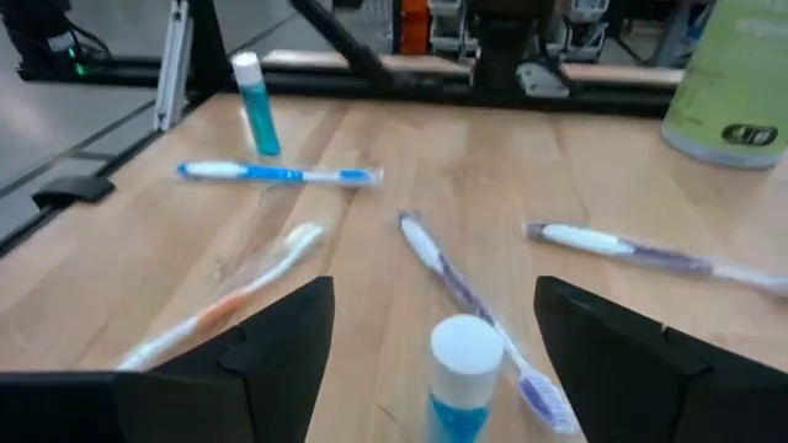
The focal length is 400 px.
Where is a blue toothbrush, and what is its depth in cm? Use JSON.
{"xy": [217, 170], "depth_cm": 35.6}
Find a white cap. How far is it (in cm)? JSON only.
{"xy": [466, 343], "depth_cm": 12.5}
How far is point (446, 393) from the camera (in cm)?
12.6
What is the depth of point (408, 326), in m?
0.23
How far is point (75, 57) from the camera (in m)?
0.54
